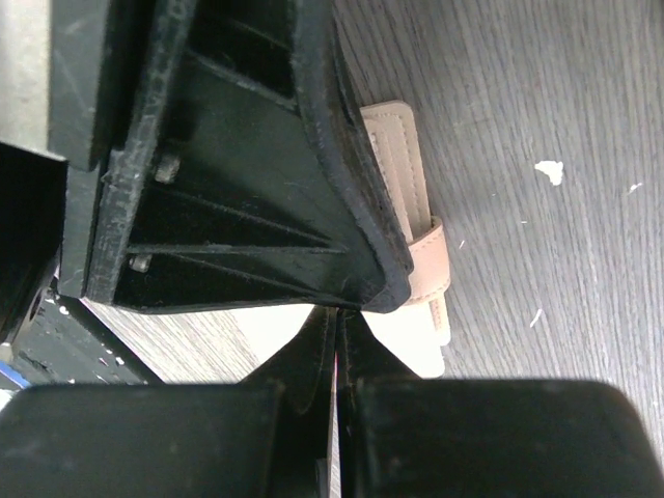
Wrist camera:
Which one is closer up, the spot at pixel x=27, y=371 or the spot at pixel x=448, y=222? Return JSON.
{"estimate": "spot at pixel x=448, y=222"}
Need depth of the spot at pixel x=340, y=340 from the camera. (Unit: inches) Return JSON.
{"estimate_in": 4.2}
Assess if the spot at pixel x=363, y=86 is at a larger distance from the camera than the spot at pixel x=510, y=343. Return JSON.
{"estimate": false}
Give an estimate of the distance between the spot at pixel x=88, y=330 and the spot at pixel x=659, y=357. (Unit: inches) Return JSON.
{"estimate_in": 9.7}
Q: distance between the spot at pixel x=448, y=222 and the spot at pixel x=510, y=343 in inches? Return JSON.
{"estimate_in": 2.6}
